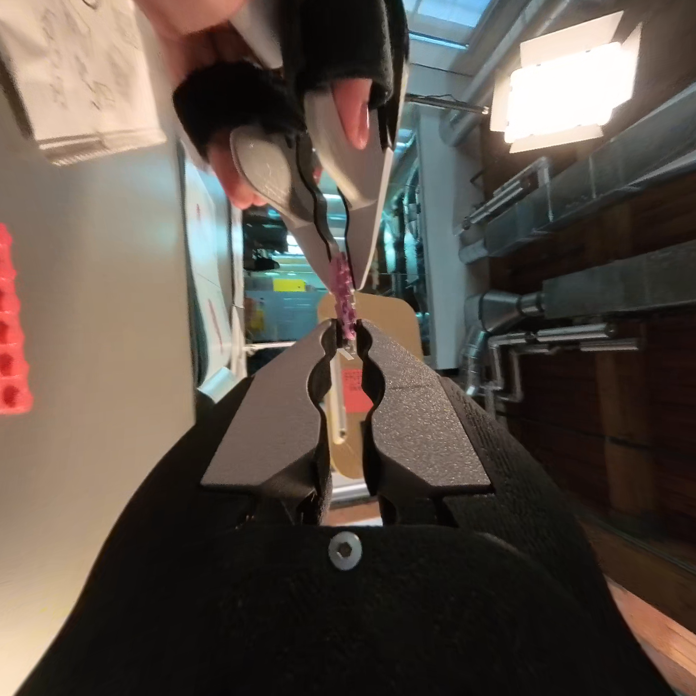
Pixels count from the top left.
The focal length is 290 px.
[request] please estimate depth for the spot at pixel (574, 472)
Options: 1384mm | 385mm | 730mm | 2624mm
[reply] 2624mm
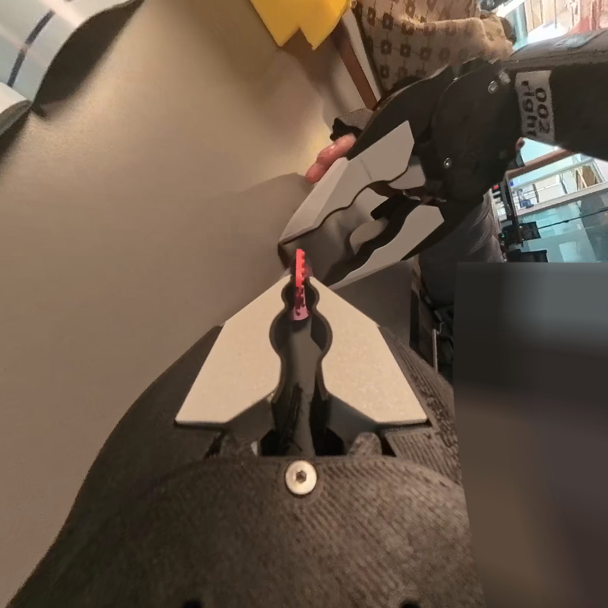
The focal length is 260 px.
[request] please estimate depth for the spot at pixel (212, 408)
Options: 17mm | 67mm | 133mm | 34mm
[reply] 67mm
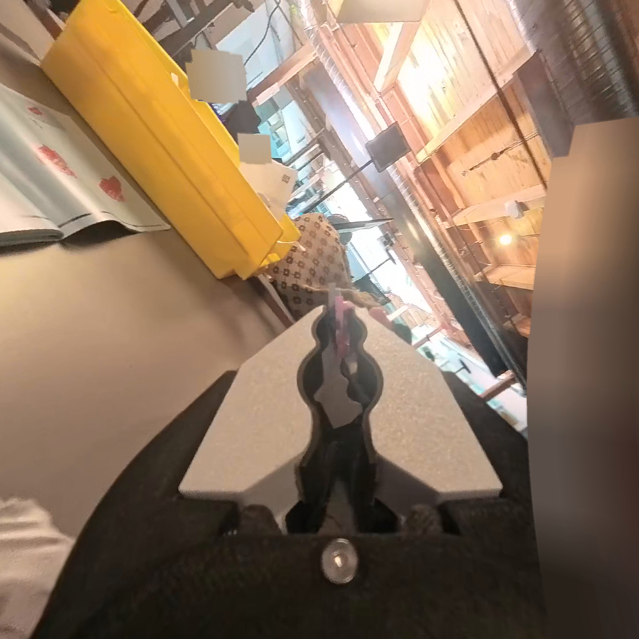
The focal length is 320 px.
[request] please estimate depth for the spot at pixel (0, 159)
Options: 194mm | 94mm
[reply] 194mm
